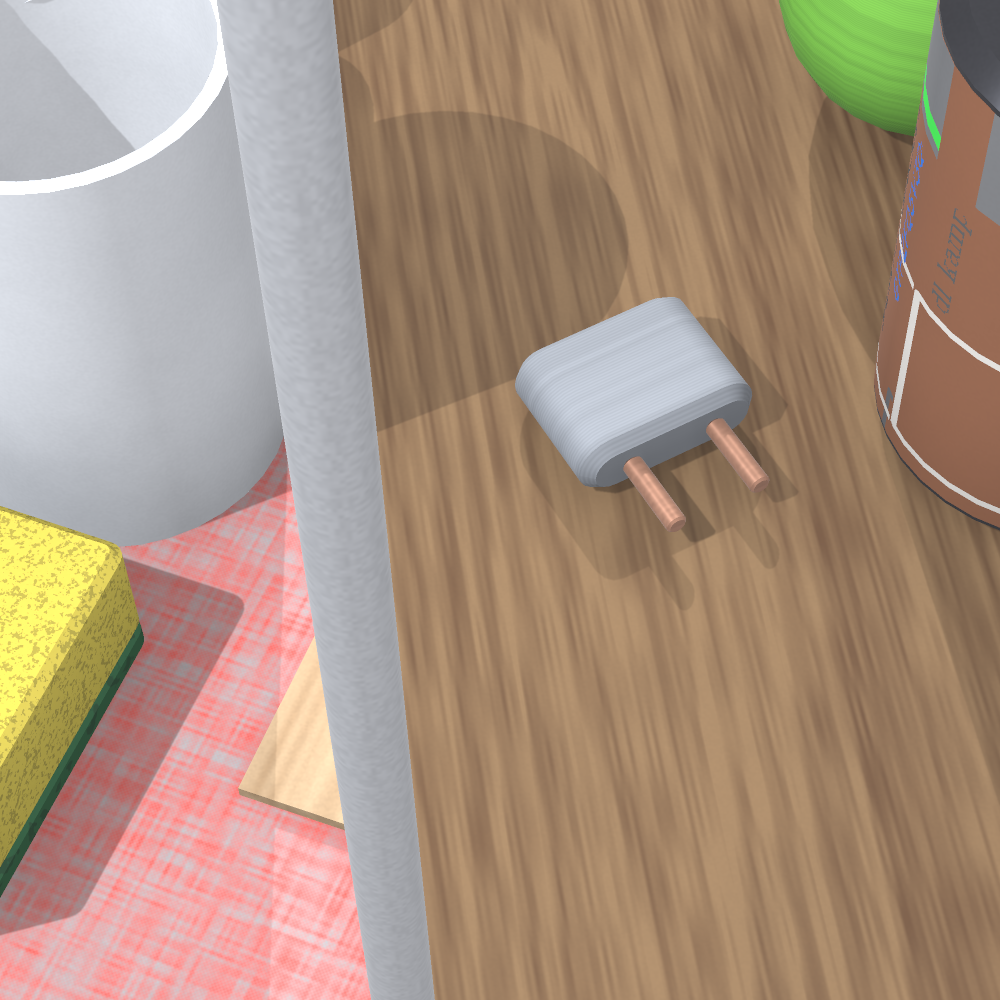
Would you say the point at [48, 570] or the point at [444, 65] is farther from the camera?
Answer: Of the point at [48, 570] and the point at [444, 65], the one sitting further away is the point at [444, 65].
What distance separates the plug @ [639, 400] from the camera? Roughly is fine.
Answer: The plug @ [639, 400] has a depth from the camera of 18 inches.
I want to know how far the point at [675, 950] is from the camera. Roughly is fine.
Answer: In this image, the depth of the point at [675, 950] is roughly 16 inches.
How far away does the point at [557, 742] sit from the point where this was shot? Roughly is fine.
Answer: The point at [557, 742] has a depth from the camera of 17 inches.
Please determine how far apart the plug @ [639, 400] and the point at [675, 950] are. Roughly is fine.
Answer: A string stretched from the plug @ [639, 400] to the point at [675, 950] would measure 4 inches.
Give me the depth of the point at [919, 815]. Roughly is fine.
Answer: The point at [919, 815] appears at a camera distance of 17 inches.
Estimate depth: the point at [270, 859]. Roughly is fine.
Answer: Relative to the camera, the point at [270, 859] sits at a depth of 17 inches.
